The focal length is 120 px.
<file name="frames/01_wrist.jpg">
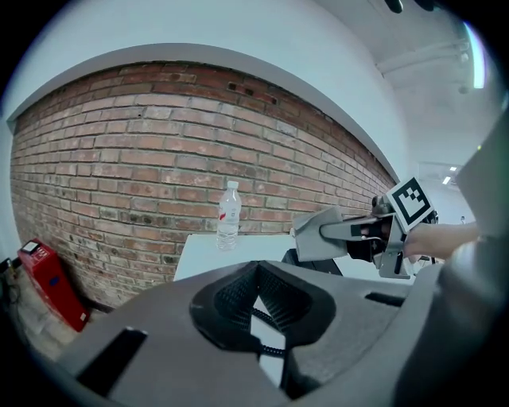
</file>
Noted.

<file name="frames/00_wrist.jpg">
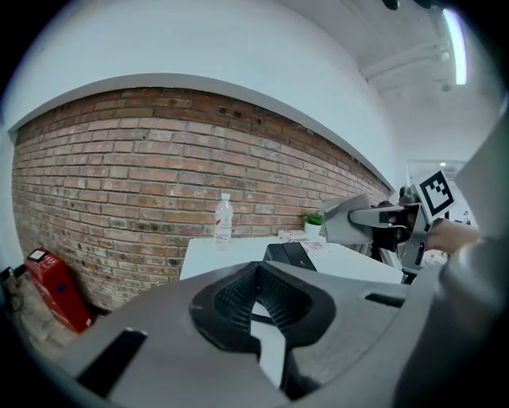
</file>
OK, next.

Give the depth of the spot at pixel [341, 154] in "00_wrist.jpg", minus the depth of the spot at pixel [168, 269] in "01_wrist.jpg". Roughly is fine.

42 centimeters

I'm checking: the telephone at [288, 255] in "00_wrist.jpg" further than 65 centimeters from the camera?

No

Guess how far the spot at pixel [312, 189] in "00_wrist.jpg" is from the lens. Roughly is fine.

76 centimeters

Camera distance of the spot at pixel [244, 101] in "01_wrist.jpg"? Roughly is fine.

41 centimeters

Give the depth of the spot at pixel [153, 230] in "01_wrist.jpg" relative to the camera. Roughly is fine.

39 centimeters

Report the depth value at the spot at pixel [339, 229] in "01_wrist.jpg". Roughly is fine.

18 centimeters

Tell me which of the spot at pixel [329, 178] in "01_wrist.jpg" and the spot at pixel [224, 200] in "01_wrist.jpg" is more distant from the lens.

The spot at pixel [329, 178] in "01_wrist.jpg"

